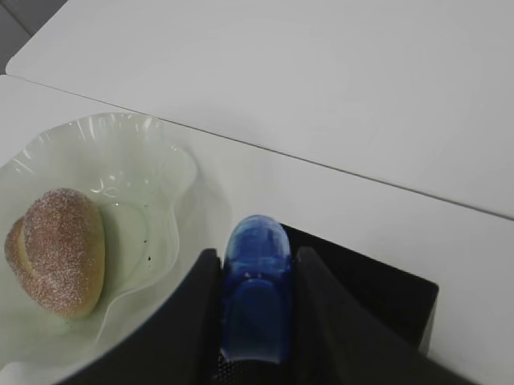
Input: What width must the gripper clear to close on the bread?
Options: 278 mm | 82 mm | 151 mm
Output: 82 mm
